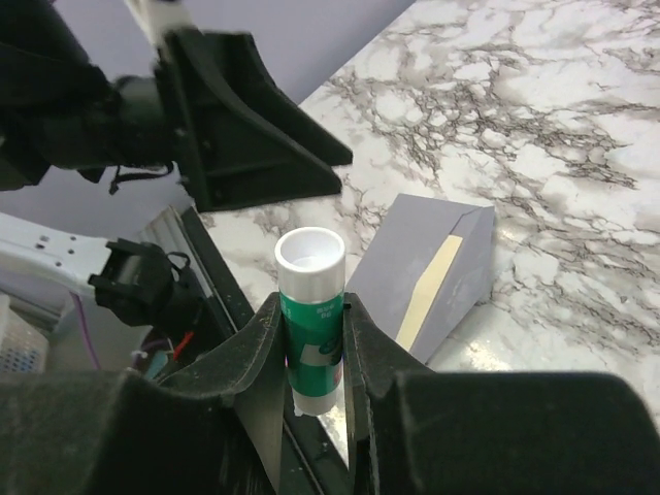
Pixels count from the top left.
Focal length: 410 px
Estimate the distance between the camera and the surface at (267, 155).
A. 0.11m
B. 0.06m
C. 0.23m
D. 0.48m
C.
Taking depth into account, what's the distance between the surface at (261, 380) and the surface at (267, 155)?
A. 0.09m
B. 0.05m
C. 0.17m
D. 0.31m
C.
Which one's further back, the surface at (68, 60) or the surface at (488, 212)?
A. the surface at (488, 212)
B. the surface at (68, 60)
A.
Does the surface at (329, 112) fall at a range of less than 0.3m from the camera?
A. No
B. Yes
A.
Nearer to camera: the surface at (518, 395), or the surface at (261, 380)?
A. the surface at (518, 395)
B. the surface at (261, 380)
A.
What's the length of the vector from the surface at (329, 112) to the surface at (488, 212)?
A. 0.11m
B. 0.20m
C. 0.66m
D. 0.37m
D.
